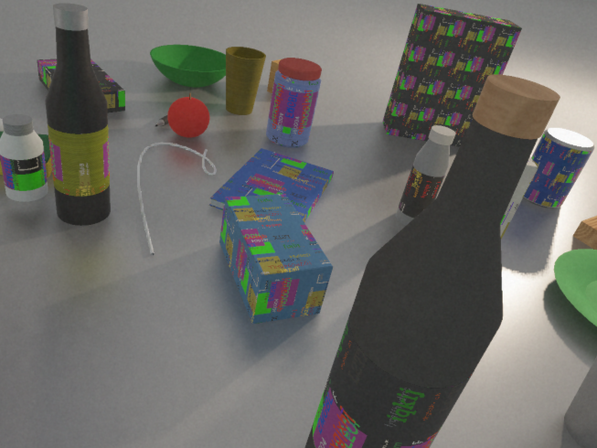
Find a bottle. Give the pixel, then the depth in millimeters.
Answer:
[77, 123], 482 millimeters

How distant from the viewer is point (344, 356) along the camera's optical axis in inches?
11.64

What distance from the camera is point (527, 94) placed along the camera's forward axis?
20.2 centimetres

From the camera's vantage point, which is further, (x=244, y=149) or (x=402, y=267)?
(x=244, y=149)

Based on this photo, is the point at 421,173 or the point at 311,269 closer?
the point at 311,269

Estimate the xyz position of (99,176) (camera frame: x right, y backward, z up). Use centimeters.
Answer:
(-21.9, -53.0, 5.3)

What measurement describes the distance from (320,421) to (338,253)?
11.21 inches

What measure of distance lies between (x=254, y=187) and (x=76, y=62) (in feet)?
0.91

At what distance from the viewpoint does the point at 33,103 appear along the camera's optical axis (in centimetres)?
78.0

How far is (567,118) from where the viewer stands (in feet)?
4.05

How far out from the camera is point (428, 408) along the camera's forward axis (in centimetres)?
27.4

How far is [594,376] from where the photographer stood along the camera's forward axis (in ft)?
1.37

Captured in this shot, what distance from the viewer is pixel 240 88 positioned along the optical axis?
0.86 m

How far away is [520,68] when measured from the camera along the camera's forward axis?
5.268 feet

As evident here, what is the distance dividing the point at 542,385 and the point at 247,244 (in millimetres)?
315

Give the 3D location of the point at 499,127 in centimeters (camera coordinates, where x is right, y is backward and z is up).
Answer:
(8.4, -20.8, 4.0)

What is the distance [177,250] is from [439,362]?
0.36m

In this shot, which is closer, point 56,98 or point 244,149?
point 56,98
